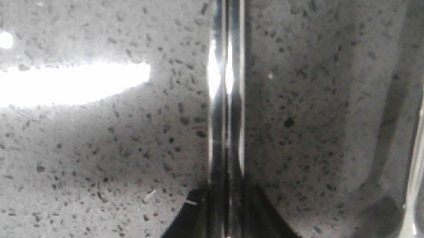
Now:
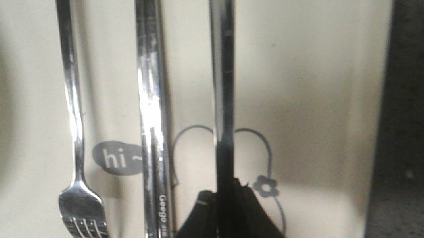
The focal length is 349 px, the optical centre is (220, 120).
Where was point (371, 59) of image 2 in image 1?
out of view
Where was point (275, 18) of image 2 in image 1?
out of view
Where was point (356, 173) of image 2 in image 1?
out of view
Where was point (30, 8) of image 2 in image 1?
out of view
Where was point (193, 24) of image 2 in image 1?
out of view
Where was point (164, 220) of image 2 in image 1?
out of view
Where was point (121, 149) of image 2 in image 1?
out of view
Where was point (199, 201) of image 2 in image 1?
on the gripper
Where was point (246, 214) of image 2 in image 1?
on the gripper
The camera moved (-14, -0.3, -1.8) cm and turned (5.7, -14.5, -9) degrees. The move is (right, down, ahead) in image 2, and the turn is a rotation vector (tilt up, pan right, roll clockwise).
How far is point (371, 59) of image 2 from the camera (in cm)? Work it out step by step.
Same point in image 1: out of view, so can't triangulate
Depth by eye ≈ 13.7 cm
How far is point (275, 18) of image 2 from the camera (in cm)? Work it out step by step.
Same point in image 1: out of view, so can't triangulate
Depth by eye ≈ 14.4 cm
